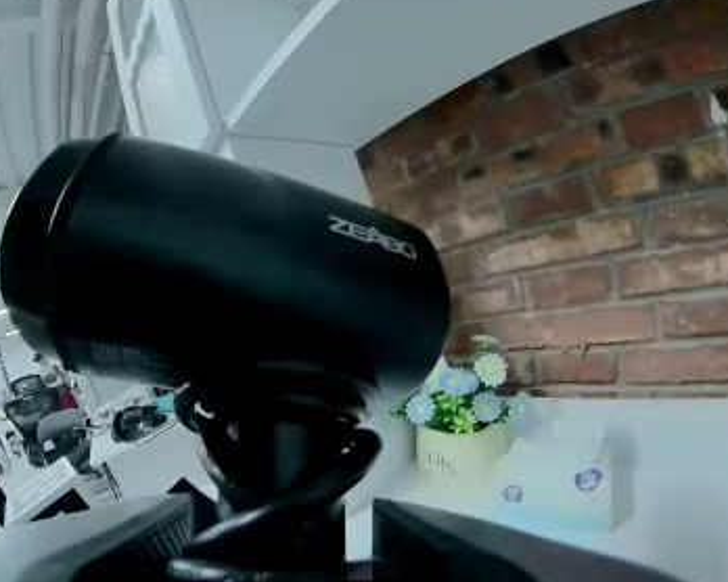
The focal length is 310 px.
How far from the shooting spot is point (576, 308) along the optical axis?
1.409ft

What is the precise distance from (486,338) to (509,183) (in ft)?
0.735

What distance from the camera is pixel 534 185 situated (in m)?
0.436

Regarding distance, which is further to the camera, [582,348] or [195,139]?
[582,348]

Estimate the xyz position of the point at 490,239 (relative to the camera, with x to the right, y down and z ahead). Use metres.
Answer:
(0.194, -0.080, 0.492)

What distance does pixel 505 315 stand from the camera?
19.60 inches

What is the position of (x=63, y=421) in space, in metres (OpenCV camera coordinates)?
(-2.249, 0.929, 1.567)

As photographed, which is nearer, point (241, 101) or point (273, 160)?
point (241, 101)

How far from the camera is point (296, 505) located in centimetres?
8.0

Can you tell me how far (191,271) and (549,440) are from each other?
15.65 inches

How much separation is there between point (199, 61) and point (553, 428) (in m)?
0.614

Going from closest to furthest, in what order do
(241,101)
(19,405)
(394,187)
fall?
(241,101)
(394,187)
(19,405)

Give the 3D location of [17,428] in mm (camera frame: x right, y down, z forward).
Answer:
(-2700, 991, 1392)

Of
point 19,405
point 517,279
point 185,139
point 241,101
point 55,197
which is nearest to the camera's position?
point 55,197

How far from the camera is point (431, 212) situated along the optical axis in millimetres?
541

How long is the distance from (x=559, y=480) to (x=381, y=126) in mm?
505

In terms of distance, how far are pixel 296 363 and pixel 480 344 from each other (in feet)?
1.269

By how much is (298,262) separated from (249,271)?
0.046 ft

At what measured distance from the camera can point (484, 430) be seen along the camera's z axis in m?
0.372

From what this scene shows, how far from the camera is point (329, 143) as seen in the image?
468 millimetres

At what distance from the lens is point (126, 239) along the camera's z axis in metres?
0.066

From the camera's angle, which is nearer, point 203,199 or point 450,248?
point 203,199

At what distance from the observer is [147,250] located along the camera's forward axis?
68 mm
